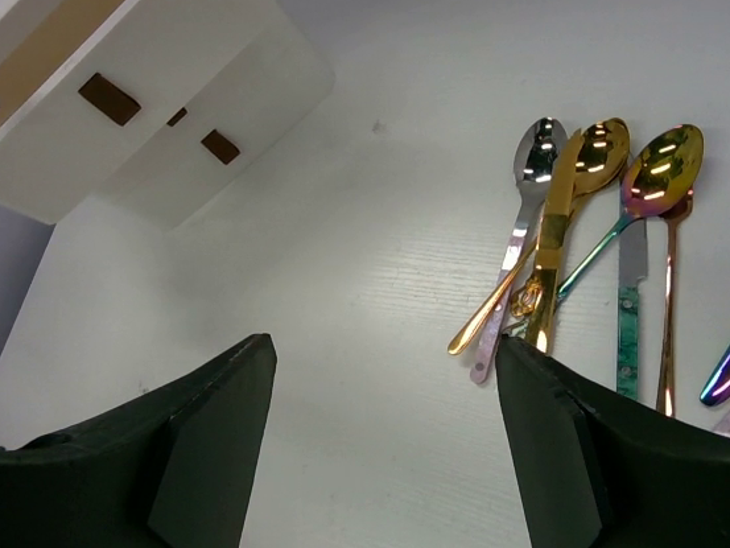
If a waterline drawn on the image rose steadily from its bottom edge, which of the gold spoon at pixel 605,151 or the silver knife at pixel 634,237 would it reach first?
The silver knife
Printing this photo line by line beginning at the top, would the silver knife at pixel 634,237 start printing earlier than the silver spoon at pixel 543,140?
No
